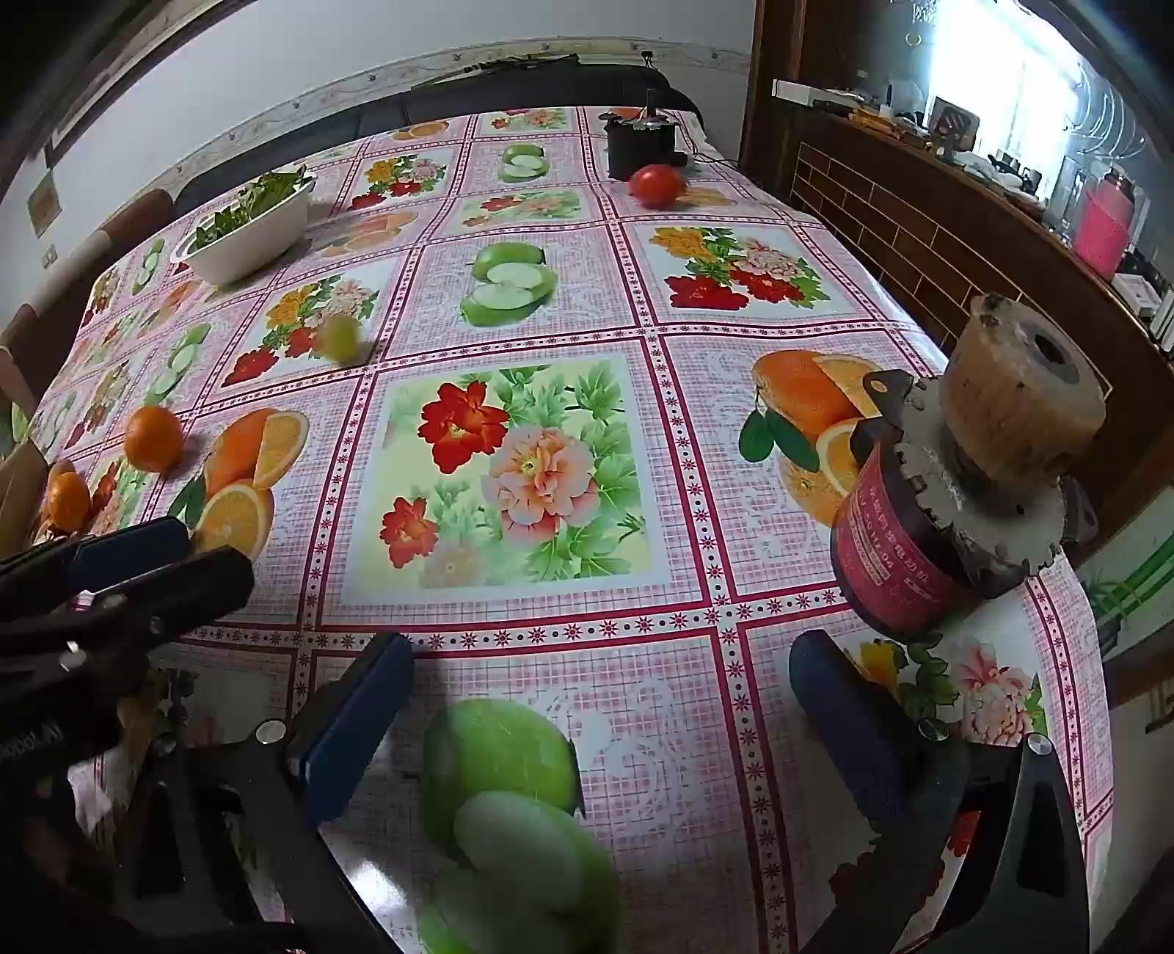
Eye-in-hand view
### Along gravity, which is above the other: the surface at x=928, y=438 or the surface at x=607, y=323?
the surface at x=928, y=438

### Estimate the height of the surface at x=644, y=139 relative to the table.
0.039 m

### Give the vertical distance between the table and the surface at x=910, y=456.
0.053 m

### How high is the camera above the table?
0.117 m

